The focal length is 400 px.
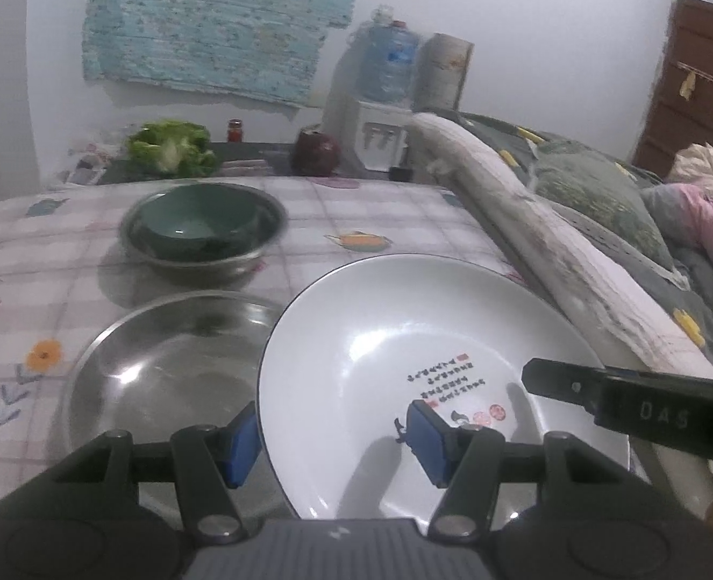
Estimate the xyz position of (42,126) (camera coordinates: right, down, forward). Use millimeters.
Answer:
(-1325, -736, 1222)

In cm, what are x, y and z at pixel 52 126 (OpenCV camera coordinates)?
(-135.0, -76.9, 131.2)

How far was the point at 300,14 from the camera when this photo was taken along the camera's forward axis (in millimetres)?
1657

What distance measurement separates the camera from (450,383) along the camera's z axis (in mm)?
195

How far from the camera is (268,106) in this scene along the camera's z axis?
193.6cm

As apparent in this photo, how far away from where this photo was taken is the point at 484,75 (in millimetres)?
2002

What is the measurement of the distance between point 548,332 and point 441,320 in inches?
2.51

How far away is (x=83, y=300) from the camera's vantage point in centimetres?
31.3

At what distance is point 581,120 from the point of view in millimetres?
2284

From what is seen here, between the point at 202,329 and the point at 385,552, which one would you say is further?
the point at 202,329

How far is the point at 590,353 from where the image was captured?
0.20 metres

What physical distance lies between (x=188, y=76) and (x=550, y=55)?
2092 millimetres

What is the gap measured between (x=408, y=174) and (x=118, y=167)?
70.5 cm

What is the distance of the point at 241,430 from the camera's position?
110mm

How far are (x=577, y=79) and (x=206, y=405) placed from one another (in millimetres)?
2829

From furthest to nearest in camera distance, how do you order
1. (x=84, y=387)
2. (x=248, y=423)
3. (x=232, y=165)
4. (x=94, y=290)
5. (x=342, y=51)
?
(x=342, y=51)
(x=232, y=165)
(x=94, y=290)
(x=84, y=387)
(x=248, y=423)

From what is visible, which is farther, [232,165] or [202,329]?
[232,165]

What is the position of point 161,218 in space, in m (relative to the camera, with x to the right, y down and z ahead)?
(-0.193, -0.074, 0.362)

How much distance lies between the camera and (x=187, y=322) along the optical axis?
292 millimetres

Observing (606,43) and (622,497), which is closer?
(622,497)

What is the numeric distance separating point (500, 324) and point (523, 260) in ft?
1.17

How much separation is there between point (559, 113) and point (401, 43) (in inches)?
49.39

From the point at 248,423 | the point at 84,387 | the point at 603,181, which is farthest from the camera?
the point at 603,181
